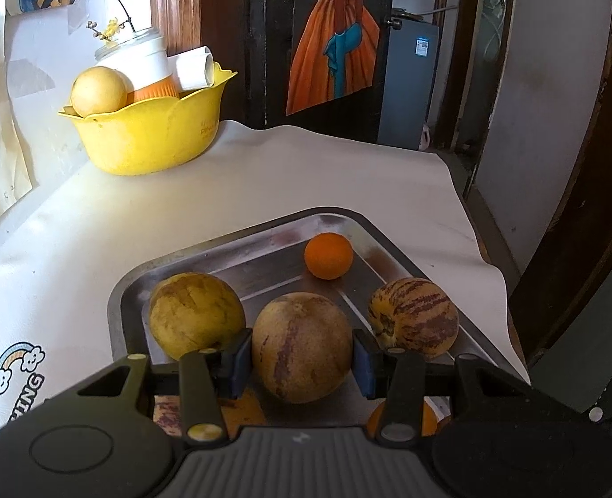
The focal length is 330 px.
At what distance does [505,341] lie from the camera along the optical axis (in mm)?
194

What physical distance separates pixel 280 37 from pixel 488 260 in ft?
2.039

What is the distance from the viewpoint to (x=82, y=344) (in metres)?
0.176

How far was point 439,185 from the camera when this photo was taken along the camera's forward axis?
36.0 cm

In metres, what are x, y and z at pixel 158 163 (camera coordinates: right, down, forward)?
(-0.160, -0.094, 0.323)

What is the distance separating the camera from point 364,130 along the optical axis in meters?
1.279

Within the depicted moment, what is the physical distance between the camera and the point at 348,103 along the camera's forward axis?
3.435 feet

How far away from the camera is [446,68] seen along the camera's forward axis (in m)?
1.849

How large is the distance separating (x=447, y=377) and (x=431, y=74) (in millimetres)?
1874

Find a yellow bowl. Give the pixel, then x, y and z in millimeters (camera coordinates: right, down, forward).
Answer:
(152,136), at (-153, -114, 291)

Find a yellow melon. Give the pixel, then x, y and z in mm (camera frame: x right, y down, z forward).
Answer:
[196,315], at (-51, 31, 145)

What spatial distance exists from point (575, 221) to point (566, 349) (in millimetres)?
320

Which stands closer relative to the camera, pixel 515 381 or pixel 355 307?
pixel 515 381

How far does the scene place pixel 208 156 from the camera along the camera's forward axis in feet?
1.245

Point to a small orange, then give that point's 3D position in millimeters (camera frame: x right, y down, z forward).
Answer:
[328,256], at (15, 5, 217)

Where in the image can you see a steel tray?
(263, 259)

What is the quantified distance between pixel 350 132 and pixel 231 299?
111.6 cm

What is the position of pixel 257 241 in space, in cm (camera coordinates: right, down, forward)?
(-3.6, -0.6, 24.7)

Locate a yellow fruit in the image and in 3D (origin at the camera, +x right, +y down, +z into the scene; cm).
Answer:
(99, 91), at (-18.8, -14.5, 23.1)

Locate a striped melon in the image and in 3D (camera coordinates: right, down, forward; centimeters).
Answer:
[414,318], at (5.4, 3.4, 15.5)

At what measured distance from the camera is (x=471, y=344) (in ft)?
0.575

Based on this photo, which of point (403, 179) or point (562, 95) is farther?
point (562, 95)

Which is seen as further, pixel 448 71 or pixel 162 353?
pixel 448 71
